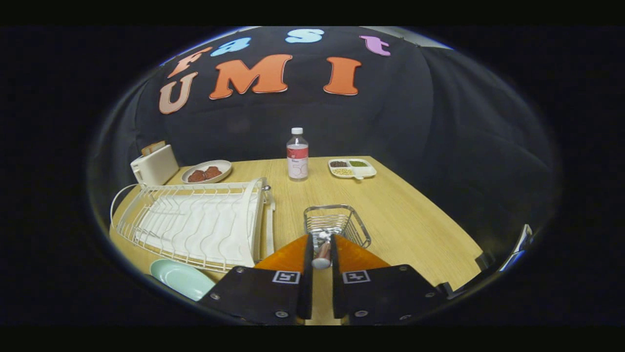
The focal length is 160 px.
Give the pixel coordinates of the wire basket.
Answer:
[337, 222]

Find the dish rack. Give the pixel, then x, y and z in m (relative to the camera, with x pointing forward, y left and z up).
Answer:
[195, 222], at (0.278, 0.277, -0.104)

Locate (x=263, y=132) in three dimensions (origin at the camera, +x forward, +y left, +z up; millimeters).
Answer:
(620, 223, 240)

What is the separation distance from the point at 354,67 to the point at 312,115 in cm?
31.7

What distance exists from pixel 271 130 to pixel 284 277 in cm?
65.2

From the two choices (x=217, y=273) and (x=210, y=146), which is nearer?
(x=217, y=273)

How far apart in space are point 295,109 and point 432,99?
712mm

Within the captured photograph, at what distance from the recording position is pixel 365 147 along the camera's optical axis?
27.83 inches

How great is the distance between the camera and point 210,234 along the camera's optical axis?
0.255 meters

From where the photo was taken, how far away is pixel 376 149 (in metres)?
0.716

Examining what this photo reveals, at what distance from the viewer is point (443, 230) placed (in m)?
0.292

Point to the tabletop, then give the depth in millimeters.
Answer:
[405,220], 332 millimeters

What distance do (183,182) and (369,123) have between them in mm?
792

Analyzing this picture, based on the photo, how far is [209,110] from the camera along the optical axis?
51.7 centimetres

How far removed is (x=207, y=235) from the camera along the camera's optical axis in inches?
9.90

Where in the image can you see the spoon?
(322, 255)

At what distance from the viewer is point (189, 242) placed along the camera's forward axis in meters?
0.223

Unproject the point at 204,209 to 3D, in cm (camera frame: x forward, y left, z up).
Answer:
(32.1, 27.6, -7.5)

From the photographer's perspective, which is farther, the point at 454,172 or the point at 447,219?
the point at 454,172

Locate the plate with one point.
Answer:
[180,277]

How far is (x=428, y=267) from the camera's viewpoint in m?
0.204

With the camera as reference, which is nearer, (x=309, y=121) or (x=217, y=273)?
(x=217, y=273)
